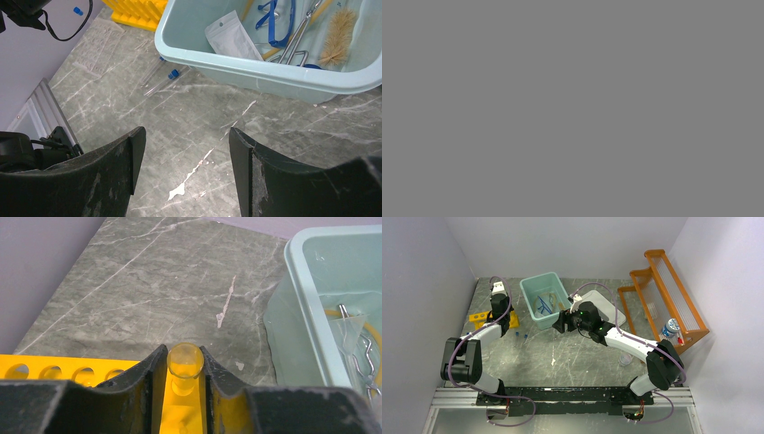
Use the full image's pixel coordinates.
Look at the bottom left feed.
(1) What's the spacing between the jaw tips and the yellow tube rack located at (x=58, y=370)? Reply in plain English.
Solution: The gap from the gripper tips to the yellow tube rack located at (x=58, y=370) is around 5.3 in.
